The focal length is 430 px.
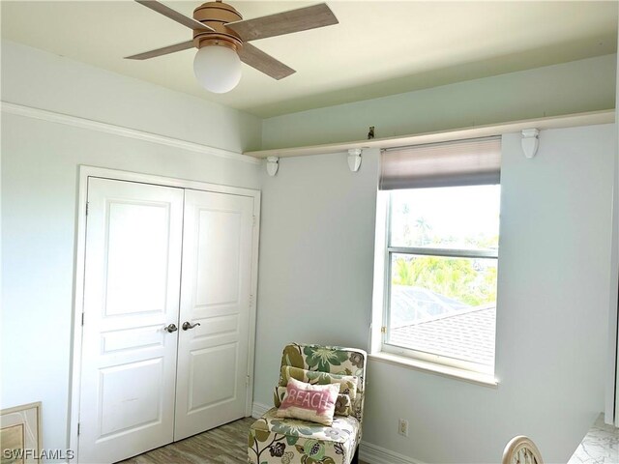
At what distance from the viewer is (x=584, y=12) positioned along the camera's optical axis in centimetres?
196

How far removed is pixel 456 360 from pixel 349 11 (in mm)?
2235

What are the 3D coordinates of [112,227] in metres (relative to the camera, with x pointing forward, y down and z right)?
(2.96, -0.03, -1.34)

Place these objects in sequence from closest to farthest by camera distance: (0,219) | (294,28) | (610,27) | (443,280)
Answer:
(294,28)
(610,27)
(0,219)
(443,280)

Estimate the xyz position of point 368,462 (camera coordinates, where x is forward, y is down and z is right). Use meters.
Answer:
(3.11, 1.65, 0.42)

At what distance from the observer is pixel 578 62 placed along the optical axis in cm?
248

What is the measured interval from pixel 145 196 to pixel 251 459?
6.22ft

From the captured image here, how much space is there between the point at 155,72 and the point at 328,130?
1368 mm

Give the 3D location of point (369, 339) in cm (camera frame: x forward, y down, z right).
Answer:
(317, 79, 44)

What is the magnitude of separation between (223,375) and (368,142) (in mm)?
2267

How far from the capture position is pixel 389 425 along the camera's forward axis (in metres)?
3.05

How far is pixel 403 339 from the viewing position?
10.4 ft

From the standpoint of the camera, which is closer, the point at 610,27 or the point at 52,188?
the point at 610,27

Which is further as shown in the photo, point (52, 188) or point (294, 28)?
point (52, 188)

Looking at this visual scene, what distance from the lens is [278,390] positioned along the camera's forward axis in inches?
116

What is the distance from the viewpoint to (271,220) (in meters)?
3.85

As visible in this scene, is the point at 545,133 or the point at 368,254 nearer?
the point at 545,133

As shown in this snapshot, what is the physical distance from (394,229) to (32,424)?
2652 mm

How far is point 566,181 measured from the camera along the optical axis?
2.45 meters

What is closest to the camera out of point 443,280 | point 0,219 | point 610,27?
point 610,27

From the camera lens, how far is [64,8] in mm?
2094

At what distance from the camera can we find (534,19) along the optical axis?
6.72ft

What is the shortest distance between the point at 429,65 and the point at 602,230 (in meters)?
1.34
